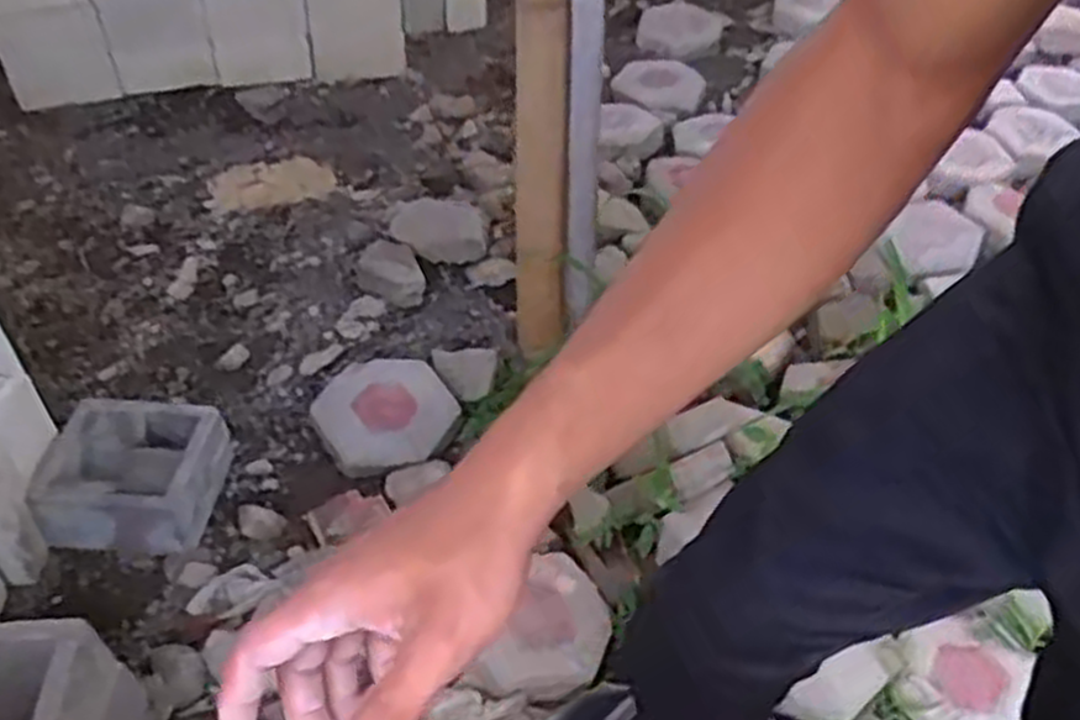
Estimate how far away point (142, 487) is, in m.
1.339
